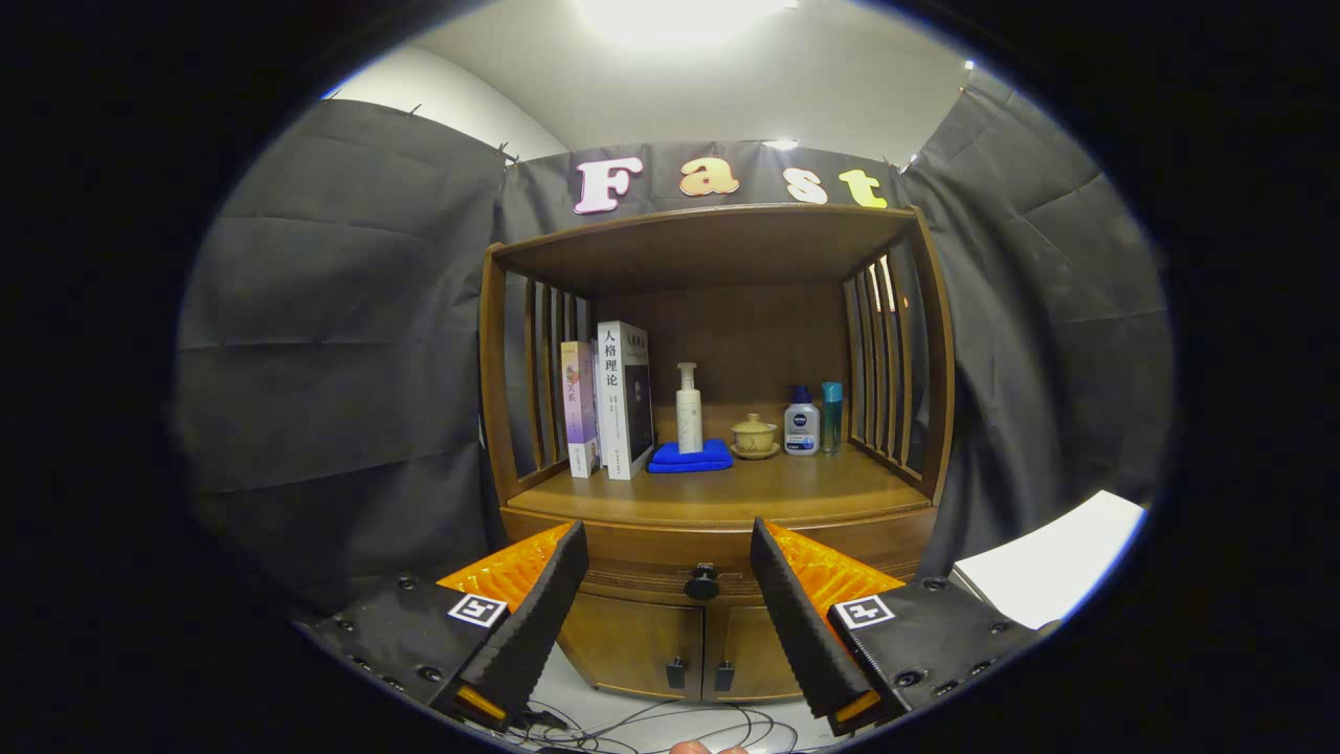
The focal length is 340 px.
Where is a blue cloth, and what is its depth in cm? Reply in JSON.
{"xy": [672, 462], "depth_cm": 42.7}
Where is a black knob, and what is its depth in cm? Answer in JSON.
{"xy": [699, 588], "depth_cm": 23.1}
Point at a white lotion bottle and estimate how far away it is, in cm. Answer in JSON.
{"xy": [686, 396], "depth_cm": 49.7}
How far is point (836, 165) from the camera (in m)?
0.942
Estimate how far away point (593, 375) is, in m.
0.418
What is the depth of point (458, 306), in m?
0.819
